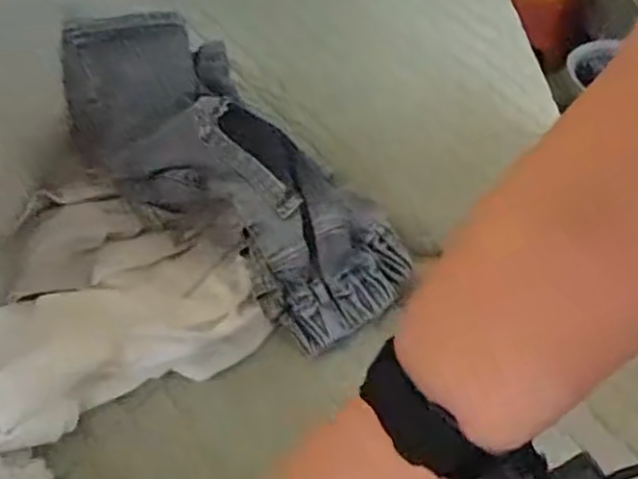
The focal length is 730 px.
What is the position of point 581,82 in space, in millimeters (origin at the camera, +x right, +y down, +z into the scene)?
(475, -284, 1327)

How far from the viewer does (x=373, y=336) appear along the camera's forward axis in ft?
2.013

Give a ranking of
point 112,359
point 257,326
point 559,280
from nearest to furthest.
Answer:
point 559,280, point 112,359, point 257,326

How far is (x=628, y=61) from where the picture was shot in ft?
0.848

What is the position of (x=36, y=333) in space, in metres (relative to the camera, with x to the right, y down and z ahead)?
(-0.213, 0.071, 0.549)

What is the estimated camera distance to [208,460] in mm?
550

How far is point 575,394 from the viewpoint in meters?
0.302

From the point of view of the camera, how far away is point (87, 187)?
2.214 ft

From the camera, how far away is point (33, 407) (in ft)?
1.658

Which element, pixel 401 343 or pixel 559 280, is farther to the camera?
pixel 401 343

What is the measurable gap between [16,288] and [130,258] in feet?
0.322

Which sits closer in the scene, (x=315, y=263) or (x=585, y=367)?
(x=585, y=367)

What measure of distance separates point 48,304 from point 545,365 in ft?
1.351

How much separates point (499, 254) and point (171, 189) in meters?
0.411

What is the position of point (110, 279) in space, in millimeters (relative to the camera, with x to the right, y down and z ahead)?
(-176, 34, 614)

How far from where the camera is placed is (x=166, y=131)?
2.163 ft

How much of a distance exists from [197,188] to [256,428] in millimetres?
212

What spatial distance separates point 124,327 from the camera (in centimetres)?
56.0

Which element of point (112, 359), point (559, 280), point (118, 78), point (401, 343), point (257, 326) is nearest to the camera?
point (559, 280)

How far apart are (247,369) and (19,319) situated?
0.183m

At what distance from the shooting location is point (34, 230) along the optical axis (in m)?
0.650

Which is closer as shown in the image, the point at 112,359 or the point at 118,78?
the point at 112,359

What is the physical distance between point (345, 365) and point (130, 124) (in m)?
0.288
